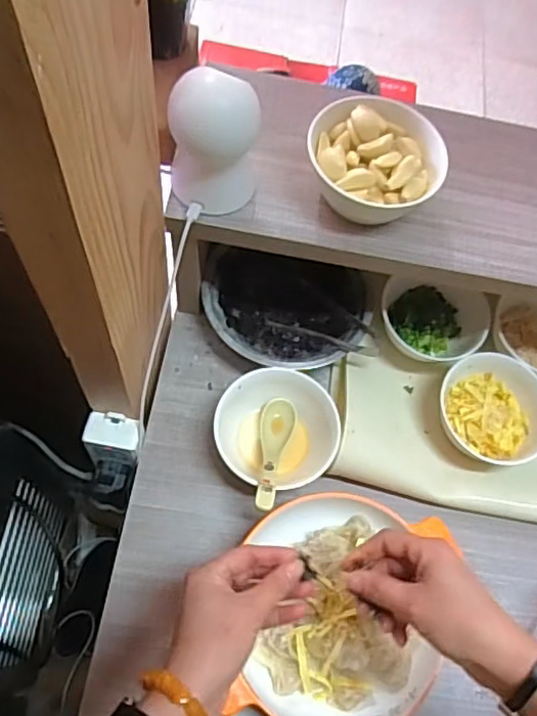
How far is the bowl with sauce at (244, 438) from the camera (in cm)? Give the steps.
Endpoints: (212, 430), (342, 430)
Physical size ≈ 13.1 cm
Size in pixels = 342 - 212 = 130 px
Focal length ≈ 610 px
Depth = focal length · physical size / size in pixels = 610 · 13.1 / 130 = 61.5 cm
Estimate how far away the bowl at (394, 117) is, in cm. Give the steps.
Endpoints: (309, 158), (448, 158)
Physical size ≈ 12.7 cm
Size in pixels = 448 - 309 = 139 px
Depth = focal length · physical size / size in pixels = 610 · 12.7 / 139 = 55.7 cm
